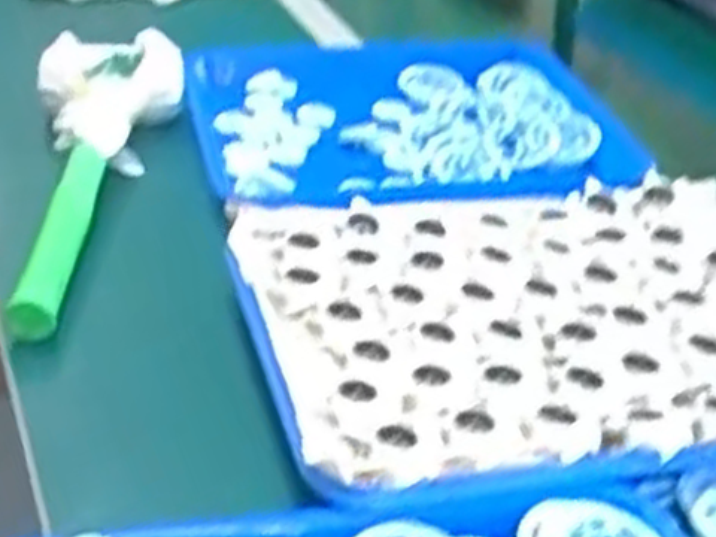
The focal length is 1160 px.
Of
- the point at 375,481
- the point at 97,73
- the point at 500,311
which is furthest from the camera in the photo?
the point at 97,73

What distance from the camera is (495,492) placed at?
0.58 meters

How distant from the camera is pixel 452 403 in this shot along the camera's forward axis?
0.63 metres

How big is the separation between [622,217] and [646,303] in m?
0.09

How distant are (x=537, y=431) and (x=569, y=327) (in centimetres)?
9.3

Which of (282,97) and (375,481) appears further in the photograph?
(282,97)

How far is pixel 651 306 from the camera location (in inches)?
28.41

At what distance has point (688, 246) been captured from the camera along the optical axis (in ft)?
2.54

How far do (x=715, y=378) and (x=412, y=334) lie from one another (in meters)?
0.17

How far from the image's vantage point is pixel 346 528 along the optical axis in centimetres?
55.6

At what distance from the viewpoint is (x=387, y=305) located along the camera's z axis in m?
0.71

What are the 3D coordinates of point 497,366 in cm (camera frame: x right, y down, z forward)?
(7.7, 5.4, 65.9)

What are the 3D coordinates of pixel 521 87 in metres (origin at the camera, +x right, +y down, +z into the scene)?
(0.140, -0.157, 1.003)

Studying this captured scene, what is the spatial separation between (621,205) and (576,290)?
112 millimetres

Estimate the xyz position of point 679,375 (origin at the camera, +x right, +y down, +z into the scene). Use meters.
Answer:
(0.180, 0.059, 0.670)

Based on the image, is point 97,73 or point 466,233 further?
point 97,73

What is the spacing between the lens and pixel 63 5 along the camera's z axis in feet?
3.85

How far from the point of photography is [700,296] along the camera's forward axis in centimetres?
73.1

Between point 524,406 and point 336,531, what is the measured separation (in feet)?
0.44

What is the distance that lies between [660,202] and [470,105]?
0.22 metres

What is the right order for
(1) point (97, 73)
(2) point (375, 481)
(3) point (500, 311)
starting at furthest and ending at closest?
1. (1) point (97, 73)
2. (3) point (500, 311)
3. (2) point (375, 481)

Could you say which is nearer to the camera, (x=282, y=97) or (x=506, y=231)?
(x=506, y=231)

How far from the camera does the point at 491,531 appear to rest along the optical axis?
1.850ft
